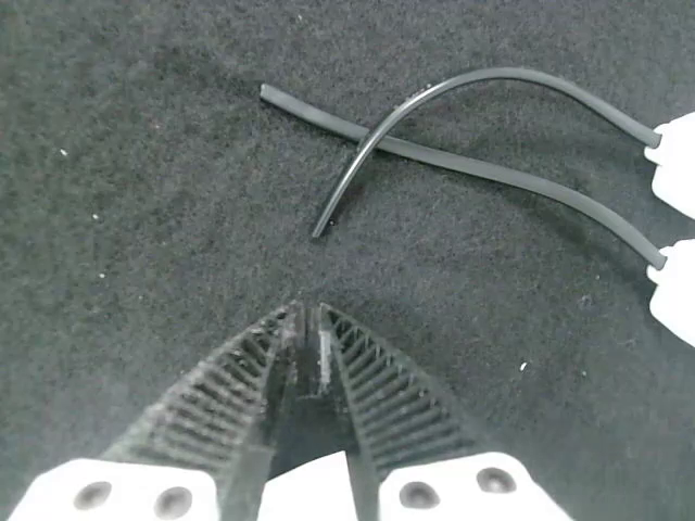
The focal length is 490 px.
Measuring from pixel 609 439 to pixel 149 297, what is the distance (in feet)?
0.488

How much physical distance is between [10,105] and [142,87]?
0.113 ft

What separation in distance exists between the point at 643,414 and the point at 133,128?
7.13 inches

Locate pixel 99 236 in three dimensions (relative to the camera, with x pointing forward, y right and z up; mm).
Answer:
(134, -70, 7)

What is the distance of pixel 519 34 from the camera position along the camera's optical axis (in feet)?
0.528

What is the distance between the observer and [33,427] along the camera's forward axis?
12.7 cm

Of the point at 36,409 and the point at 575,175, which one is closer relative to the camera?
the point at 36,409

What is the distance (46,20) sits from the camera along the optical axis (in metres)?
0.134

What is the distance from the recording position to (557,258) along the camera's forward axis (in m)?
0.159

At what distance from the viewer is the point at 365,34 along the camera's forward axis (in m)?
0.151

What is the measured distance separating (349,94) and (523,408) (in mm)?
111

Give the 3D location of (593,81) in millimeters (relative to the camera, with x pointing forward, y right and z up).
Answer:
(165, 79, 60)

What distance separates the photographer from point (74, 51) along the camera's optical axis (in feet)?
0.443

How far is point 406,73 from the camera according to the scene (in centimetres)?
15.3

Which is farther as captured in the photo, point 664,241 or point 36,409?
point 664,241

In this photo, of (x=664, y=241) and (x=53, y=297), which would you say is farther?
(x=664, y=241)

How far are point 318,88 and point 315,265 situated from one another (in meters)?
0.053

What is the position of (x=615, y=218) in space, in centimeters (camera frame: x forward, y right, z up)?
(15.4, 8.0, 1.3)

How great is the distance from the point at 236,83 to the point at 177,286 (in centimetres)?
6.1

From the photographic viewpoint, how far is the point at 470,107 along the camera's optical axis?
156 millimetres

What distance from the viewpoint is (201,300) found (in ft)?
0.451
